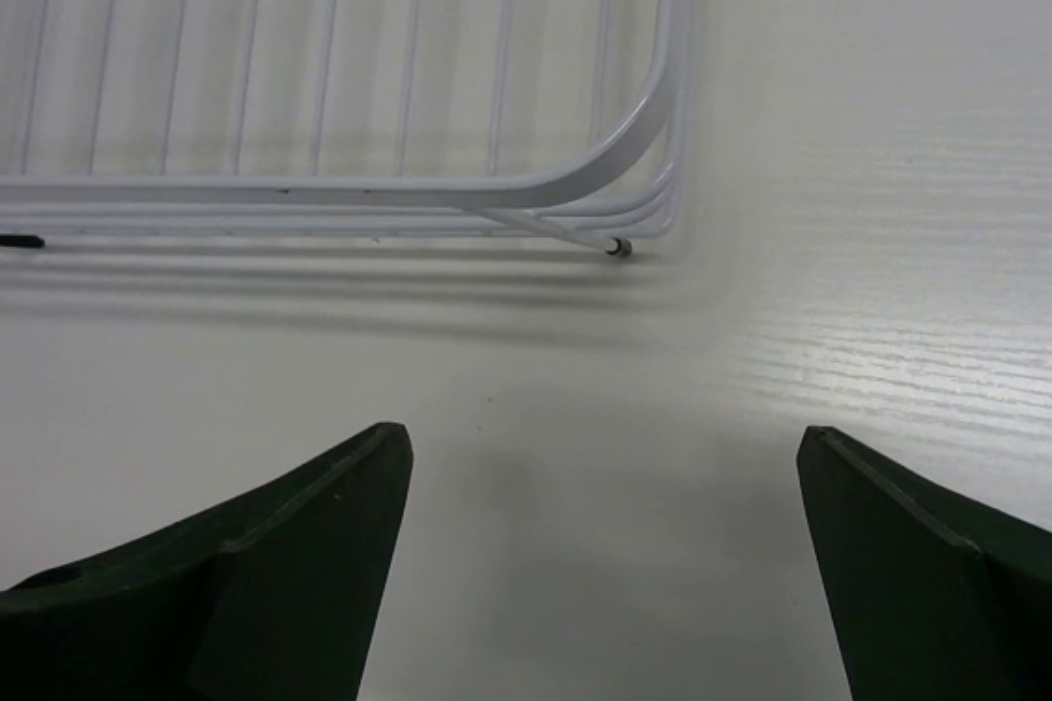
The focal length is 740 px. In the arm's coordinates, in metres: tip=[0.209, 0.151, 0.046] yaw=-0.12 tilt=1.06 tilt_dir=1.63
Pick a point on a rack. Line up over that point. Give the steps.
Rack: pixel (350, 58)
Going straight down, the gripper lands at: (664, 451)
Error right in the image: about -0.107 m
Error up in the image: about 0.134 m
Image right, in the arm's axes = (cos(yaw), sin(yaw)) = (cos(-0.12), sin(-0.12)) = (0.993, -0.120)
Image up, in the arm's axes = (-sin(yaw), cos(yaw)) = (0.120, 0.993)
Move = error right * image right + error up * image up = -0.107 * (0.993, -0.120) + 0.134 * (0.120, 0.993) = (-0.090, 0.146) m
Goal = tip + move = (0.209, 0.151) + (-0.090, 0.146) = (0.119, 0.297) m
Length of the move = sqrt((-0.090)^2 + 0.146^2) = 0.172 m
Lined up already (within 0.02 m)? 0.172 >= 0.02, so no
